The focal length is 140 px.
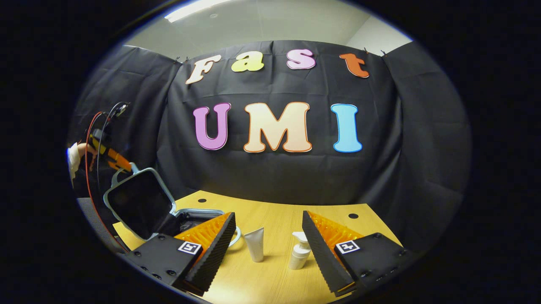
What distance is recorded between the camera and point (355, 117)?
2.045ft

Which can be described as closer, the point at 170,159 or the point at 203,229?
the point at 203,229

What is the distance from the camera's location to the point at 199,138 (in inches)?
30.83

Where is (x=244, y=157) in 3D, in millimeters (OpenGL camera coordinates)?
(-144, -4, -750)

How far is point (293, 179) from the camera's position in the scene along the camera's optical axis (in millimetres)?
710

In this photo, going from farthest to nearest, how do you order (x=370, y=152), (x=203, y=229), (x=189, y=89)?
(x=189, y=89)
(x=370, y=152)
(x=203, y=229)

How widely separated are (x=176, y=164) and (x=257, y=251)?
92.9 centimetres

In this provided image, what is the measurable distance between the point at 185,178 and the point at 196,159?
0.226 meters

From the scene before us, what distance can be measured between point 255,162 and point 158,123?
93.0 centimetres

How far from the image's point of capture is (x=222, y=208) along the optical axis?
0.654m

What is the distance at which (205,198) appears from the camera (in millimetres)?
739

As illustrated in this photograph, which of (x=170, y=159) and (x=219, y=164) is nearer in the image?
(x=219, y=164)

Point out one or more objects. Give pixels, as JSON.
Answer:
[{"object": "light", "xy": [198, 8]}, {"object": "wooden table", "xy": [270, 278]}]

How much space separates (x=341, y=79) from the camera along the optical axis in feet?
2.071

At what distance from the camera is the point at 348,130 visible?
63.7 centimetres

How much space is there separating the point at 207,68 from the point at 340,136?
3.714 ft

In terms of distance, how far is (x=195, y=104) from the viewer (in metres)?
0.785

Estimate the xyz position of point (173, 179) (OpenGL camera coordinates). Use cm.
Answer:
(-80.6, -21.3, -88.8)
